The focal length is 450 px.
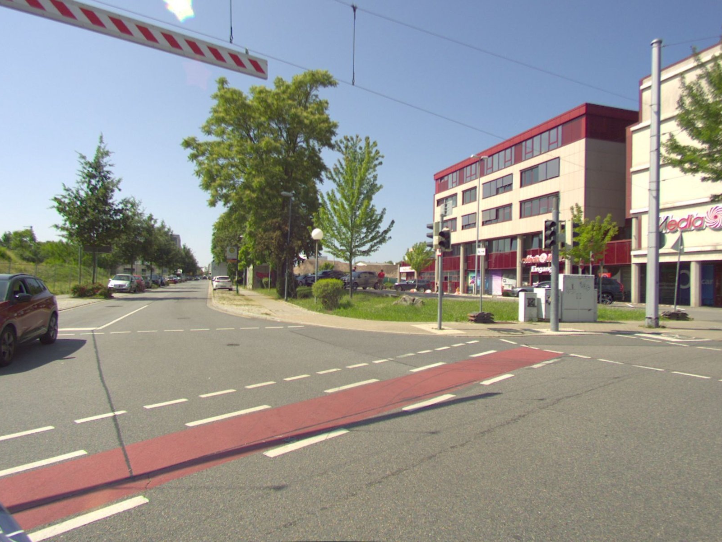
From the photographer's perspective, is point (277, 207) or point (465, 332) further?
point (277, 207)

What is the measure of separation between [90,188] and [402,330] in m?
25.8

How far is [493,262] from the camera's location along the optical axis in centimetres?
5992

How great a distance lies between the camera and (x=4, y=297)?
28.6 feet

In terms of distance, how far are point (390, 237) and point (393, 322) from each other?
8919 millimetres

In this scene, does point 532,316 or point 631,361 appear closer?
point 631,361

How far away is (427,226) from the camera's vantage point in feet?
44.1

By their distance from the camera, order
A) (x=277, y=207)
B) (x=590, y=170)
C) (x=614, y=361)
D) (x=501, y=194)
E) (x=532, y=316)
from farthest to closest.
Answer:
(x=501, y=194)
(x=590, y=170)
(x=277, y=207)
(x=532, y=316)
(x=614, y=361)

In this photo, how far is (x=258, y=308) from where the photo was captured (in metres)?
20.8

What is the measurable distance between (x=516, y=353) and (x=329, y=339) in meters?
4.47

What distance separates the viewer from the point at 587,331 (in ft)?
45.1

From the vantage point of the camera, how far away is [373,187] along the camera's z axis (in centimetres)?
2311

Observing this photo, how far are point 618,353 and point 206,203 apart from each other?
23.0 meters

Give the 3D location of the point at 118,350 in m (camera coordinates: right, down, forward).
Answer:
(-5.18, 1.65, 9.36)

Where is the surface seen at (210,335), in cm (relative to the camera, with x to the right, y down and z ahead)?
(-406, 168, 1188)

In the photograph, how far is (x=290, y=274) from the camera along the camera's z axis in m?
26.4

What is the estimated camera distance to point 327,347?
33.5ft

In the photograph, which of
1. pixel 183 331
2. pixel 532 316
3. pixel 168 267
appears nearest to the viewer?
pixel 183 331

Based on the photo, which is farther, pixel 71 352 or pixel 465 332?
pixel 465 332

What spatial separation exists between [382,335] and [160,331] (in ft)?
20.7

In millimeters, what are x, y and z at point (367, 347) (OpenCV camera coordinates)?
(140, 1691, 10251)

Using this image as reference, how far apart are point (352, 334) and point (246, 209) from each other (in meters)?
18.2

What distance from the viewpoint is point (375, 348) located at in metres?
10.2
